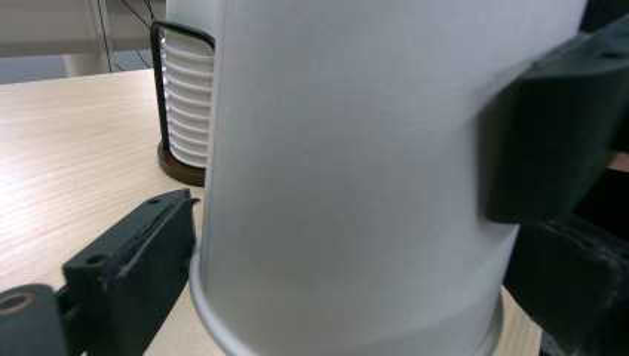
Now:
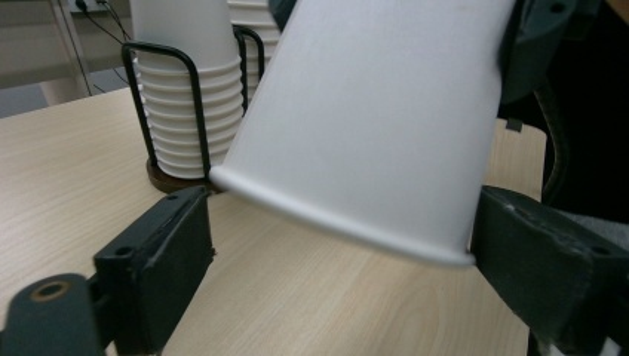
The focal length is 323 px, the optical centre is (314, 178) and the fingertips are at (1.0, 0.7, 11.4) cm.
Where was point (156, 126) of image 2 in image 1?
[174, 110]
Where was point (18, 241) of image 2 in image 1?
[18, 206]
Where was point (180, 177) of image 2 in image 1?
[189, 164]
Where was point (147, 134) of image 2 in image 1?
[163, 116]
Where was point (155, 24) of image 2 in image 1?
[188, 5]
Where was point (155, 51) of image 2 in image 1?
[184, 32]
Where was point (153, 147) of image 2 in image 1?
[167, 130]
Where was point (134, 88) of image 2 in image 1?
[157, 68]
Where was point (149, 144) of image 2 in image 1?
[163, 127]
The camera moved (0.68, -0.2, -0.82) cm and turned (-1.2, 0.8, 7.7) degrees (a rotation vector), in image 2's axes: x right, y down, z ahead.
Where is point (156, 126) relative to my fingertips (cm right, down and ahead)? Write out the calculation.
In image 1: (174, 110)
Lens distortion: small
Corrected for the turn = (174, 110) rotated by (1.2, -0.8, -7.7) degrees = (160, 122)
Parallax in x = 160 - 156 = 4 px, too small to triangulate
Depth ≈ 27.1 cm
Right of the camera = (x - centre x) · depth / focal length = (156 - 314) · 27.1 / 323 = -13.3 cm
Down from the camera = (y - centre y) · depth / focal length = (126 - 178) · 27.1 / 323 = -4.4 cm
From the fingertips = (right, down, depth) - fingertips = (-13.3, -4.4, 27.1) - (1.0, 0.7, 11.4) = (-14.3, -5.1, 15.7) cm
Is that point where the fingertips would close? no
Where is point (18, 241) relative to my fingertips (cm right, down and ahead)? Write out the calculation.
In image 1: (18, 206)
Lens distortion: small
Corrected for the turn = (18, 206) rotated by (1.2, -0.8, -7.7) degrees = (17, 240)
Parallax in x = 17 - 18 = -1 px, too small to triangulate
Depth ≈ 23.7 cm
Right of the camera ≈ -21.9 cm
Down from the camera ≈ 4.7 cm
From the fingertips = (right, down, depth) - fingertips = (-21.9, 4.7, 23.7) - (1.0, 0.7, 11.4) = (-22.9, 4.0, 12.3) cm
Is that point where the fingertips would close? no
